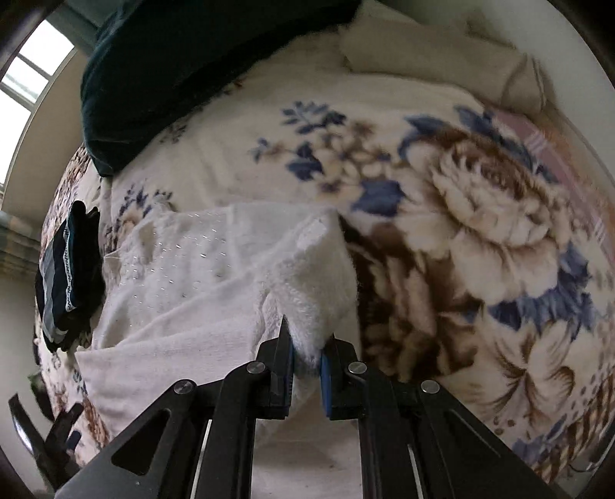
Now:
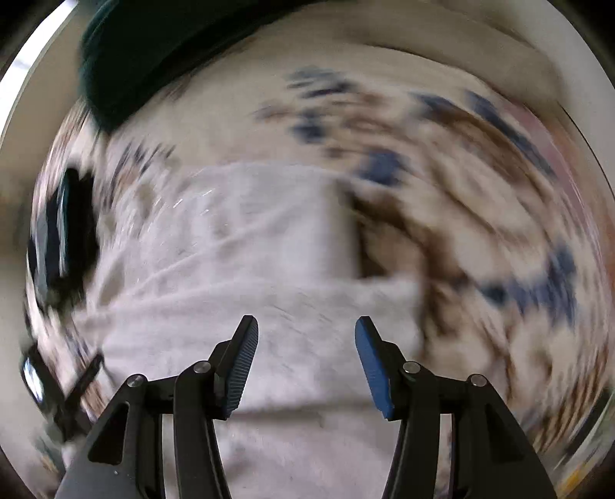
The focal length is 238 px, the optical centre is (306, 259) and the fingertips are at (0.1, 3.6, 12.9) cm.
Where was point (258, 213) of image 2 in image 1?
[259, 253]
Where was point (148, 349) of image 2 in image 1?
[150, 390]
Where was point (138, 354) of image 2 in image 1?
[140, 396]
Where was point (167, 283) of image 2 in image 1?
[171, 325]
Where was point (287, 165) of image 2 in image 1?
[283, 203]
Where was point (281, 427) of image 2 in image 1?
[291, 470]
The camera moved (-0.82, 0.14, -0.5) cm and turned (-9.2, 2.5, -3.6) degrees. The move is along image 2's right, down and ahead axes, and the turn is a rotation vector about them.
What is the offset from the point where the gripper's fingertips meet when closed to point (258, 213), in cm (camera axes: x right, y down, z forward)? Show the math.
In image 1: (259, 253)
Lens distortion: small
With the camera's turn undone = (259, 253) rotated by (9.2, -2.5, 3.6) degrees = (249, 211)
Shift in x = 249 - 258 = -9 px, too small to triangulate
Estimated depth ≈ 21.3 cm
Right of the camera = (x - centre x) · depth / focal length = (258 - 306) · 21.3 / 238 = -4.3 cm
Down from the camera = (y - centre y) · depth / focal length = (213 - 259) · 21.3 / 238 = -4.1 cm
Offset = (right, down, depth) - fingertips = (-4.3, -4.1, 21.3) - (0.1, 3.6, 12.9) = (-4.4, -7.7, 8.4) cm
Is that point where the fingertips would close? no
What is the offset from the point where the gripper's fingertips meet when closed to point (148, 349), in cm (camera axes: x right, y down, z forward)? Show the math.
In image 1: (150, 390)
Lens distortion: too large to triangulate
Estimated depth ≈ 23.0 cm
Right of the camera ≈ -19.5 cm
Down from the camera ≈ 11.2 cm
Offset = (right, down, depth) - fingertips = (-19.5, 11.2, 23.0) - (0.1, 3.6, 12.9) = (-19.6, 7.6, 10.1) cm
Is that point where the fingertips would close? no
